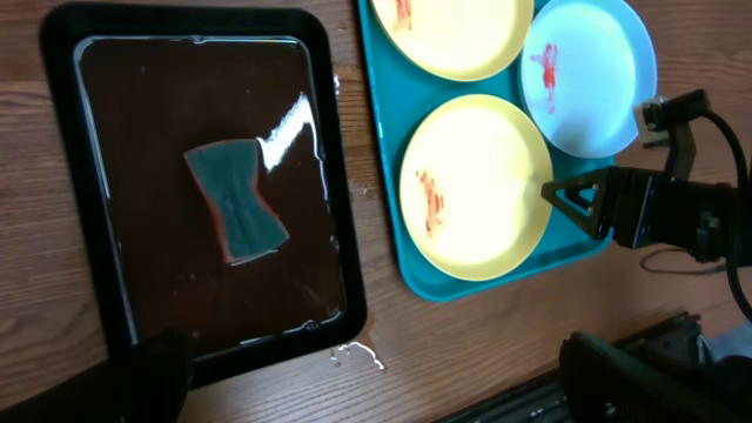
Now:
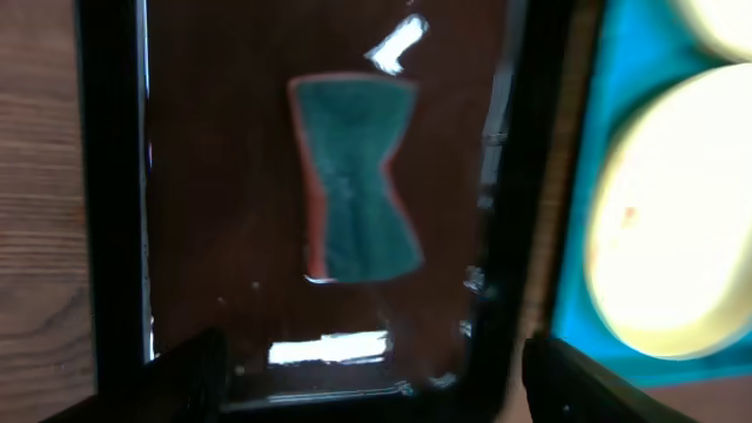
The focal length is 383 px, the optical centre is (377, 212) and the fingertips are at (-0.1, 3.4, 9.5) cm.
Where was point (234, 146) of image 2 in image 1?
[161, 197]
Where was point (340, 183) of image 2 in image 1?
[226, 202]
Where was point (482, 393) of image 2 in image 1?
[357, 317]
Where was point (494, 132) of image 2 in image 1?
[317, 154]
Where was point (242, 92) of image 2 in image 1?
[160, 166]
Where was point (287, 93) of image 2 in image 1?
[185, 161]
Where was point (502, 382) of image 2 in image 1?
[364, 303]
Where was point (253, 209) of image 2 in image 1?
[180, 230]
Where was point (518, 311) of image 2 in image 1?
[358, 257]
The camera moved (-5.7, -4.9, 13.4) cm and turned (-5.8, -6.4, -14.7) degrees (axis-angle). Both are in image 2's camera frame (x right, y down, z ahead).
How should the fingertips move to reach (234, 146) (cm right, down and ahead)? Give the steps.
Match in image 1: (161, 197)
Lens distortion: small
Corrected for the turn = (161, 197) rotated by (5.8, 6.4, 14.7) degrees = (226, 113)
Shift in y = 113 − 146 = -33 px
Pixels from centre = 113 − 212 = -99 px
Depth = (focal length × move down − pixels from centre × move ahead) / shift = (383 × (-4.9) − (-99) × 13.4) / (-33) = (-1876.7 − (-1326.6)) / (-33) = -550.1 / (-33) = 16.7 cm
Right of the camera = (x − centre x) × depth / focal length = (234 − 377) × 16.7 / 383 = -6.2 cm
Down from the camera = (y − centre y) × depth / focal length = (146 − 212) × 16.7 / 383 = -2.9 cm
Offset = (right, down, depth) − fingertips = (-6.2, -2.9, 16.7) − (-0.1, 3.4, 9.5) = (-6.1, -6.3, 7.2) cm
Is that point where the fingertips would close? no
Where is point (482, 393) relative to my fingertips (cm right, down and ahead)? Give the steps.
Match in image 1: (357, 317)
Lens distortion: small
Corrected for the turn = (357, 317) rotated by (5.8, 6.4, 14.7) degrees = (379, 274)
Shift in y = 274 − 393 = -119 px
Pixels from centre = 274 − 212 = 62 px
Depth = (focal length × move down − pixels from centre × move ahead) / shift = (383 × (-4.9) − 62 × 13.4) / (-119) = (-1876.7 − 830.8) / (-119) = -2707.5 / (-119) = 22.8 cm
Right of the camera = (x − centre x) × depth / focal length = (482 − 377) × 22.8 / 383 = 6.3 cm
Down from the camera = (y − centre y) × depth / focal length = (393 − 212) × 22.8 / 383 = 10.8 cm
Offset = (right, down, depth) − fingertips = (6.3, 10.8, 22.8) − (-0.1, 3.4, 9.5) = (6.4, 7.4, 13.3) cm
Is that point where the fingertips would close? no
